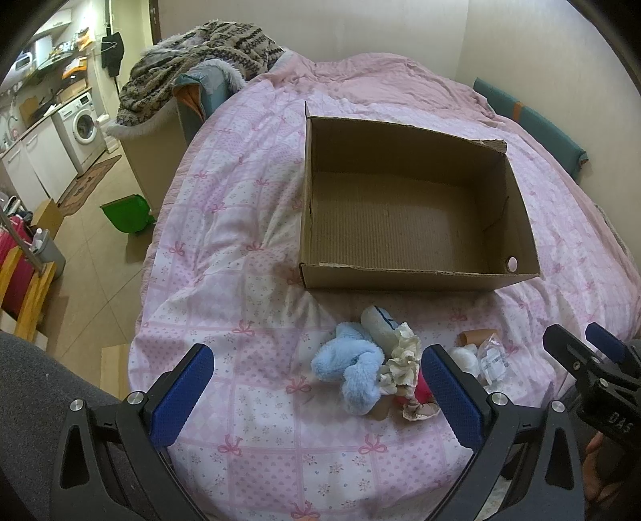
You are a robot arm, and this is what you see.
Please compute the straight-line distance between the open brown cardboard box at pixel <417, 277> and the spot at pixel <173, 194>. [inches]
14.5 inches
What's the range from the camera to the open brown cardboard box at pixel <417, 277> (inches)?
8.5 inches
Give me the range from the camera to the spot at pixel <438, 242>. [inches]
12.3 inches
Camera distance of the fluffy light-blue plush toy at pixel <353, 371> (inches)?
6.7 inches
Range to the spot at pixel <287, 191> (inches)?
14.7 inches
Need to know the nearer one: the spot at pixel <173, 194> or the spot at pixel <274, 145>.
The spot at pixel <173, 194>
What's the camera depth reading for the spot at pixel <438, 147> (inches)?
10.5 inches
